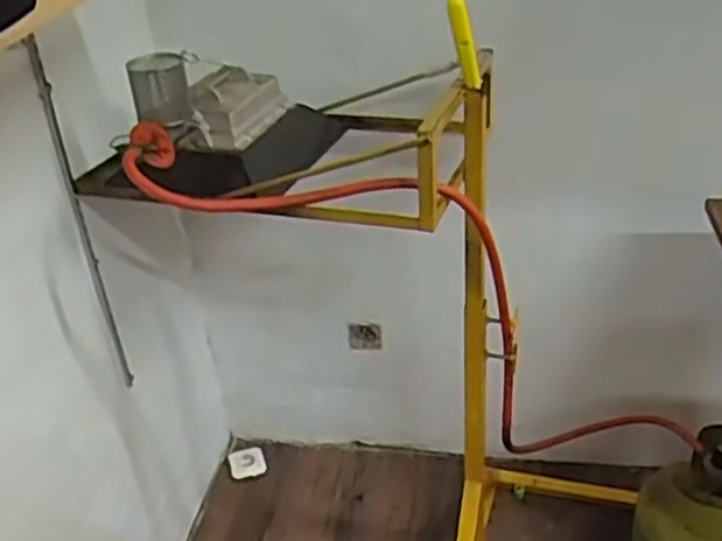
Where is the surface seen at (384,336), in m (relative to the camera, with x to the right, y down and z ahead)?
(0.054, 0.152, 1.899)

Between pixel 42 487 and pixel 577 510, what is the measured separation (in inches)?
42.77

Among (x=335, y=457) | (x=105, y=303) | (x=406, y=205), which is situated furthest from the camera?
(x=335, y=457)

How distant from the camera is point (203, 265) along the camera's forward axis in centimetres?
178.5

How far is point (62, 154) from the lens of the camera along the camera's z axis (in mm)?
1350

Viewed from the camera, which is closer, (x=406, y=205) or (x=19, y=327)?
(x=406, y=205)

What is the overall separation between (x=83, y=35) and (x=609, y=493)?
4.617 feet

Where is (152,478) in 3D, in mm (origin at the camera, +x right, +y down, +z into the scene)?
(-426, 426, 1713)

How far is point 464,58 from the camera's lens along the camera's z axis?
48.12 inches

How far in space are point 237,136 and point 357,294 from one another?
60.3 centimetres

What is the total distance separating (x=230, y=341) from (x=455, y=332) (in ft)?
1.753

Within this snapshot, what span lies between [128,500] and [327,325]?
0.568m

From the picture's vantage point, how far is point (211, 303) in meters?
1.861

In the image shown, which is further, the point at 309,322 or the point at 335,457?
the point at 335,457

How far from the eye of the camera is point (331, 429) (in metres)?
2.147

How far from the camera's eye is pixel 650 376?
6.097ft

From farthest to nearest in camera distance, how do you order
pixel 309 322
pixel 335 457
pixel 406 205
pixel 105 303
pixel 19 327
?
pixel 335 457
pixel 309 322
pixel 105 303
pixel 19 327
pixel 406 205

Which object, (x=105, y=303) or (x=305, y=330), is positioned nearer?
(x=105, y=303)

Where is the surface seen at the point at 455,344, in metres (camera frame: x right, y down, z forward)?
(0.215, 0.169, 1.867)

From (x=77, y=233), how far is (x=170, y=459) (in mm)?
621

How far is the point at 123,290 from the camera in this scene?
5.011 ft

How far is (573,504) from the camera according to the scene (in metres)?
1.790

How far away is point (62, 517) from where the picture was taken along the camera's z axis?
1.404 meters
